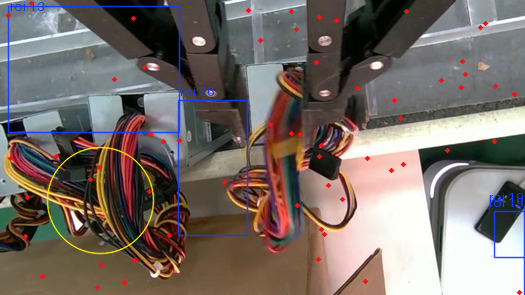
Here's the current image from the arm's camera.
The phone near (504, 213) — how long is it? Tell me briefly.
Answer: 165 mm or so.
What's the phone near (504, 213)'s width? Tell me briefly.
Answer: It's about 83 mm across.
